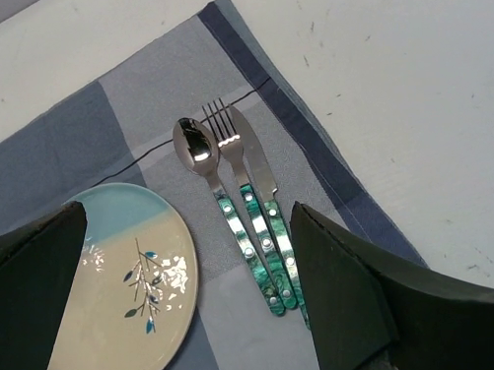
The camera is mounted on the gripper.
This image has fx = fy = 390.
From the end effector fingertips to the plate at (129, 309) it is 25.6cm.
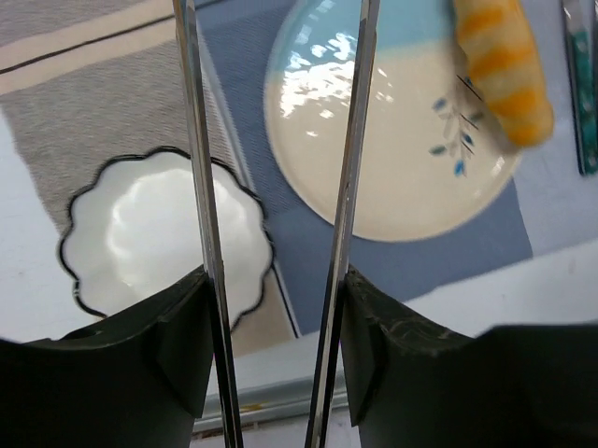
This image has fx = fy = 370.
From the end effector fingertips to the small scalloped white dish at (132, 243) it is 17.4cm.
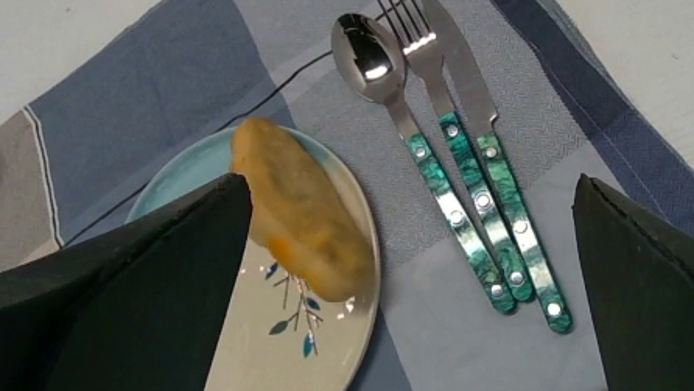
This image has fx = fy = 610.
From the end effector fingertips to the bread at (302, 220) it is 20.9cm.
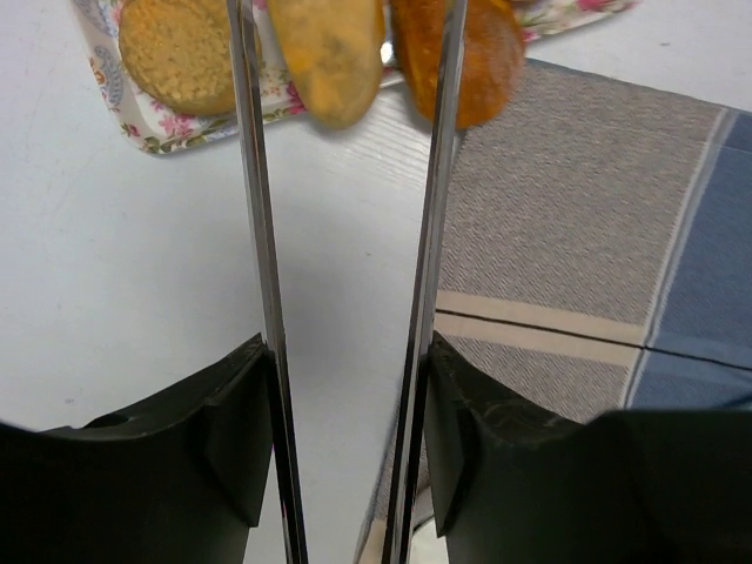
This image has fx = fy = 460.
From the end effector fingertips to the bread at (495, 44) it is 16.0cm.
